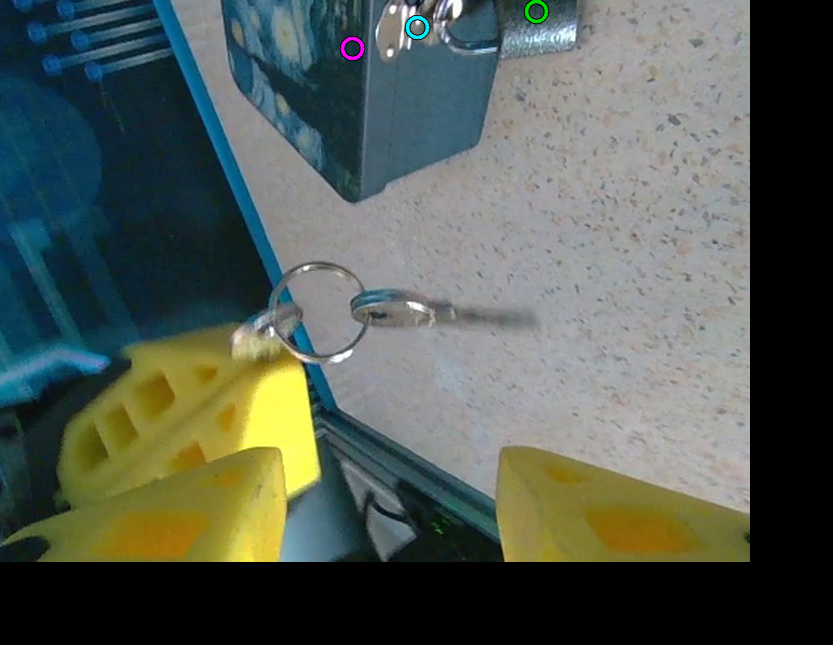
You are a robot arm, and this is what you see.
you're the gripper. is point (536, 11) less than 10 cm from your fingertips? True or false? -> False.
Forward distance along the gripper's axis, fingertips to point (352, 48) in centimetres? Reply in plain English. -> I'd say 15.4 cm.
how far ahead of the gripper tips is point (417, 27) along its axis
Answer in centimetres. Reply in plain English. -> Looks like 15.7 cm.
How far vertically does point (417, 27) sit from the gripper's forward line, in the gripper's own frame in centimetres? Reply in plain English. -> Offset is 5.5 cm up.
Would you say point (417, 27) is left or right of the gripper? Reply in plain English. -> Right for point (417, 27).
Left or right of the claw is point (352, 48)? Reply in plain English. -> I'm going with left.
